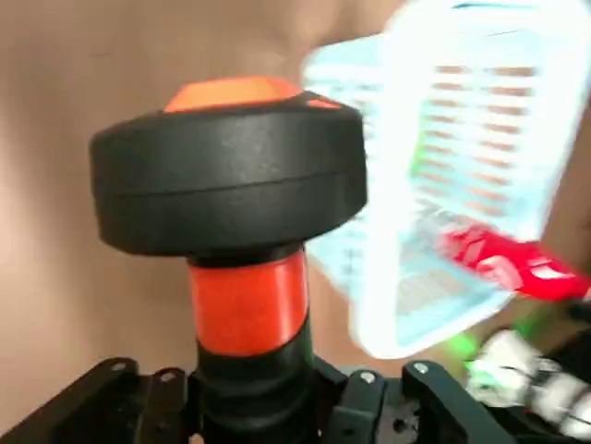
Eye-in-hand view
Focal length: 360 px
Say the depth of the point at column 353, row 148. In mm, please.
84 mm.

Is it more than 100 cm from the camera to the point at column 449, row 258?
No.

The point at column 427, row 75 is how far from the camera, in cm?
43.9 cm.

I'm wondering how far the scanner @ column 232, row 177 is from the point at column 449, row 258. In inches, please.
18.0 in.

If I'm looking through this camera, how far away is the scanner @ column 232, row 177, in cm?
7.2 cm.

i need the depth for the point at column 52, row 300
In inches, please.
13.9 in.

